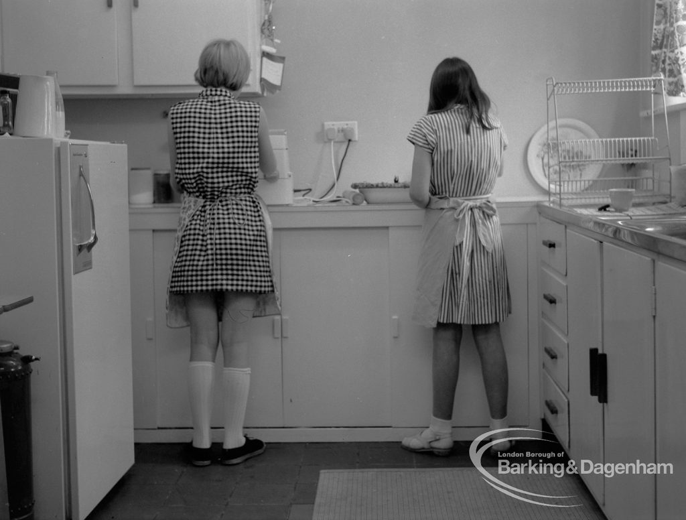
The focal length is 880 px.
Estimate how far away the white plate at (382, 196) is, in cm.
320.1
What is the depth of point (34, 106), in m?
2.29
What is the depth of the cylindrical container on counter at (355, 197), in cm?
322.1
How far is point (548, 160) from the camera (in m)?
3.58
